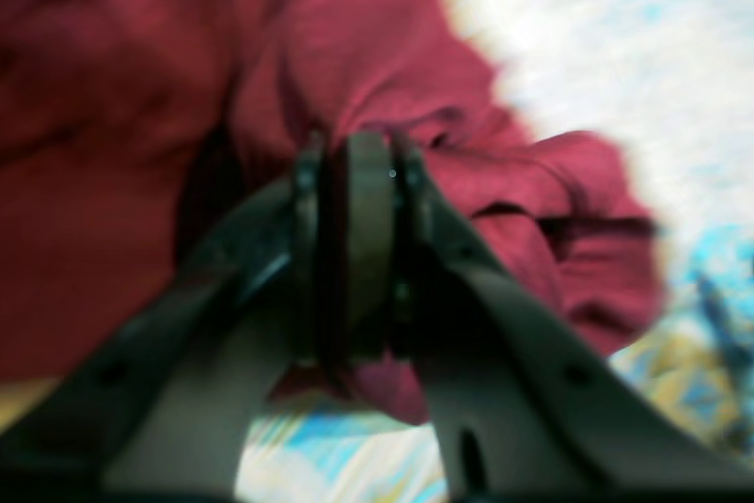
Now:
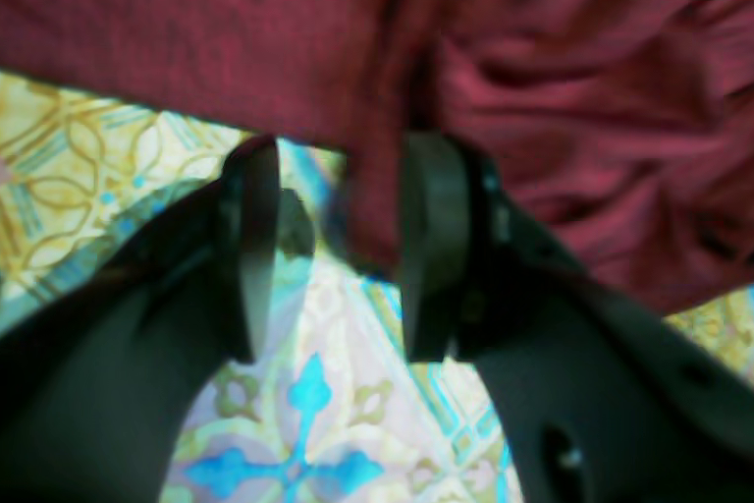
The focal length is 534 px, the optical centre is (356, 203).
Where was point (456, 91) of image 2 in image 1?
hidden
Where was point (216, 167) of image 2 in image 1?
hidden
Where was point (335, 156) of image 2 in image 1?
hidden
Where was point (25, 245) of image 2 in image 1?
out of view
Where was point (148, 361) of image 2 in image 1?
on the gripper
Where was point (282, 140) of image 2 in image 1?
hidden
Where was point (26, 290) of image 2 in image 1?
out of view
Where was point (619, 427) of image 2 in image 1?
on the gripper
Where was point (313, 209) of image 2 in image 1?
hidden
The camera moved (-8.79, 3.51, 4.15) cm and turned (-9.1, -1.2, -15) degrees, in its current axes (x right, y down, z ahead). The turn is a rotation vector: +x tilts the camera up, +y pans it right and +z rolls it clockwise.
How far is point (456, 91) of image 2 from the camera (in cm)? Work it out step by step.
In image 1: hidden, so can't triangulate
Depth by eye ≈ 17.5 cm
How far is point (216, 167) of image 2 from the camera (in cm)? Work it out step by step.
In image 1: hidden, so can't triangulate
Depth by eye ≈ 14.7 cm
